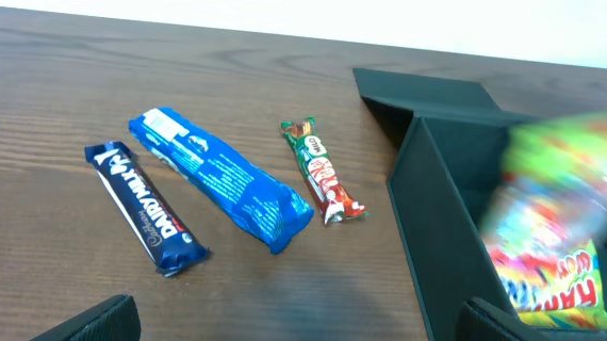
Is the blue chocolate bar at (268, 211) small enough across to fit a 30 mm opening? Answer: no
The blue chocolate bar at (268, 211): how long? No need to be exact. Answer: 166 mm
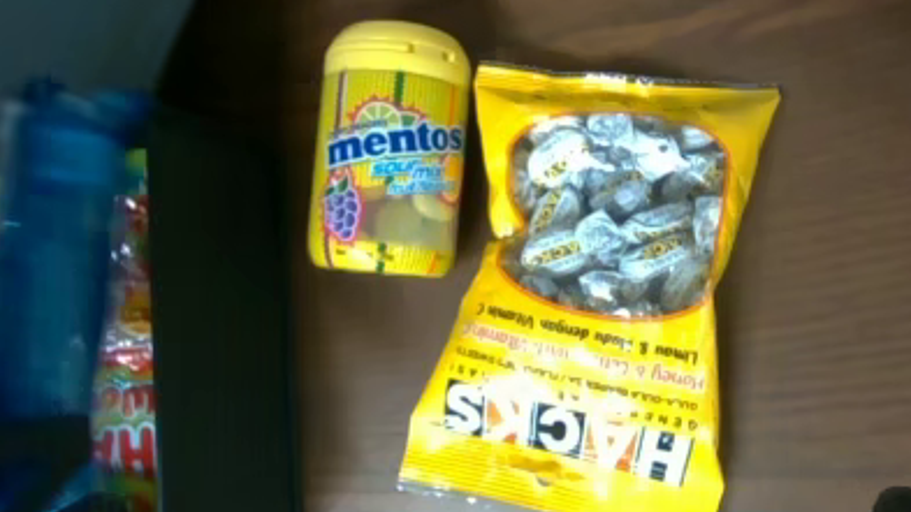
Is the bottle at (395, 89) small enough across to fit a 70 mm opening? Answer: yes
The bottle at (395, 89): how long? No need to be exact. Answer: 90 mm
